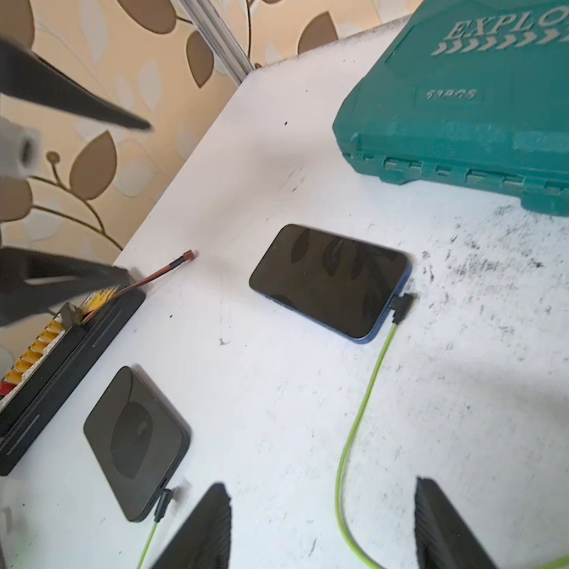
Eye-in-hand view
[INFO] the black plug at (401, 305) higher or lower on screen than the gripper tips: higher
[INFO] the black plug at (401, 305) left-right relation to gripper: right
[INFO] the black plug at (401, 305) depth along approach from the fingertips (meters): 0.16
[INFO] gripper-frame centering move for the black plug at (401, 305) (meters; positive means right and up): (0.06, -0.03)
